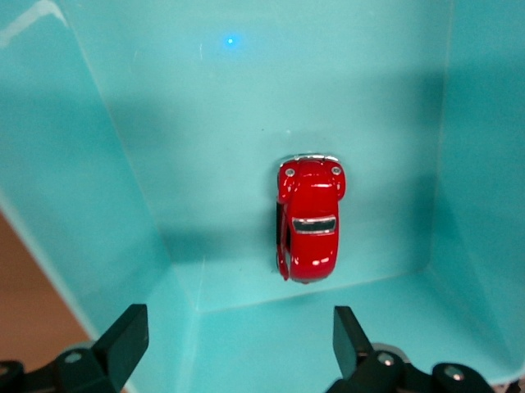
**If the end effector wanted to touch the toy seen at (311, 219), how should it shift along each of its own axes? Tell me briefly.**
Roughly 4.3 centimetres right, 3.9 centimetres up and 5.5 centimetres forward.

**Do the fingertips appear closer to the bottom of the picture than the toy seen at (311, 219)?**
Yes.

